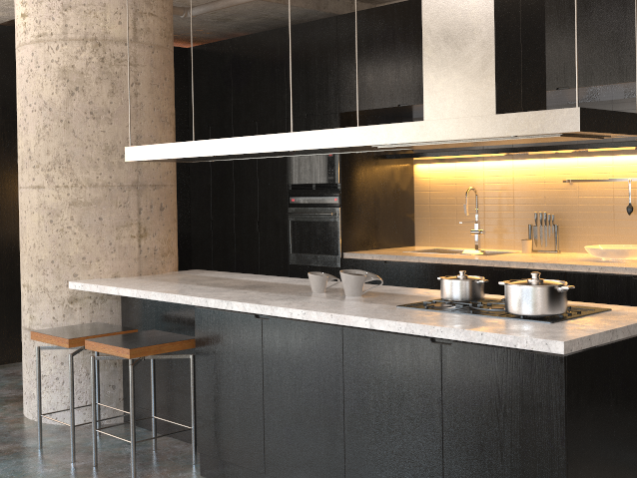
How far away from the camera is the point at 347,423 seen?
392cm

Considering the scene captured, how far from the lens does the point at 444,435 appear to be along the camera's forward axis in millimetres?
3535

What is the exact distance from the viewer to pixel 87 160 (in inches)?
225

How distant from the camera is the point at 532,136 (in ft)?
11.5

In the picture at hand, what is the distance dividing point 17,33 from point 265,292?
8.76 feet

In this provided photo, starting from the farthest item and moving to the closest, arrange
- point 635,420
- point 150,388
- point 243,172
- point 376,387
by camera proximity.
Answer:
point 243,172 → point 150,388 → point 376,387 → point 635,420

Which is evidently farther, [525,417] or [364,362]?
[364,362]

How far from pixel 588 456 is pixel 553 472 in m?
0.17

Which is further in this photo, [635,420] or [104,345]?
[104,345]

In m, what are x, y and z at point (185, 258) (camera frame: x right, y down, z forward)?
(-1.39, 0.21, 9.27)

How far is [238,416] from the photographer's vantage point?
4.47 meters

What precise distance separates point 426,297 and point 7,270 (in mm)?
4801

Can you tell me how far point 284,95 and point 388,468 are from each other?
16.4 feet

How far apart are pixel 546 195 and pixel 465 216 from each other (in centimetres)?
85

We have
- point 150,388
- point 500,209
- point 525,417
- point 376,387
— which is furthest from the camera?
point 500,209

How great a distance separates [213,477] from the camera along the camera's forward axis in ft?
15.3

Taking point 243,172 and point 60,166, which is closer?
point 60,166

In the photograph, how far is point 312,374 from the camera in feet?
13.3

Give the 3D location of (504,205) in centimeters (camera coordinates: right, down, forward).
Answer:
(162, -30, 770)

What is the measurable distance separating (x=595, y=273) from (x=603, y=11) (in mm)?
1769

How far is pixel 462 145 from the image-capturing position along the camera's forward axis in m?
4.01

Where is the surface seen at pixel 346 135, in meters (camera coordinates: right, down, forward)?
(0.13, -0.49, 4.13)

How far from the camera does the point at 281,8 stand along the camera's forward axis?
314 inches
